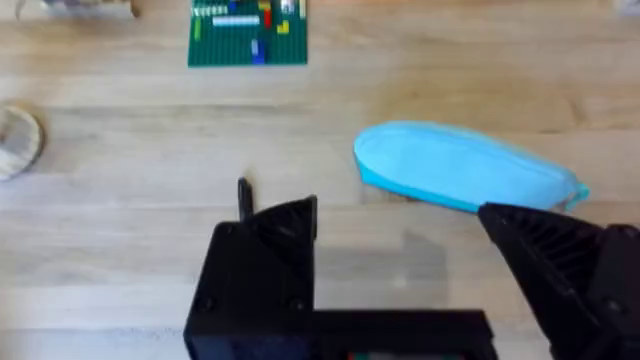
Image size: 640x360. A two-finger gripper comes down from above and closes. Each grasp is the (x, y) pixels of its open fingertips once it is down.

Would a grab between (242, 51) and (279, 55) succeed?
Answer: Yes

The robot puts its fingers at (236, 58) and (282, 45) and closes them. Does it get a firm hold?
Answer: Yes

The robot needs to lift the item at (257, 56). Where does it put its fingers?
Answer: [[247, 50], [275, 55]]

